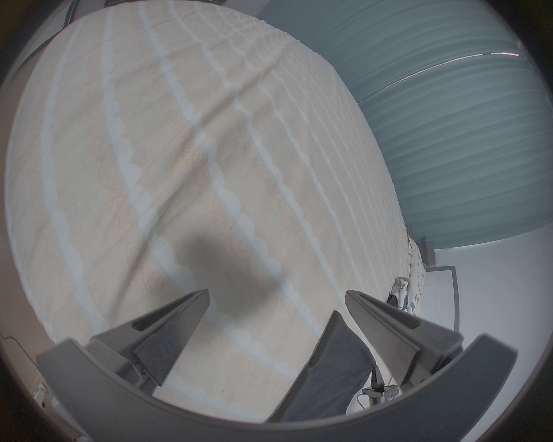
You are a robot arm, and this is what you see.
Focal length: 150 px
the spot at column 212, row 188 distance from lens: 5.2 inches
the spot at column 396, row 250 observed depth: 24.8 inches
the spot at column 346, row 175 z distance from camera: 13.1 inches
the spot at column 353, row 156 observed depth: 15.8 inches
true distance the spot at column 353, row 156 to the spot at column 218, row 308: 19.1 inches
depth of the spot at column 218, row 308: 4.6 inches
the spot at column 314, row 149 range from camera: 10.2 inches
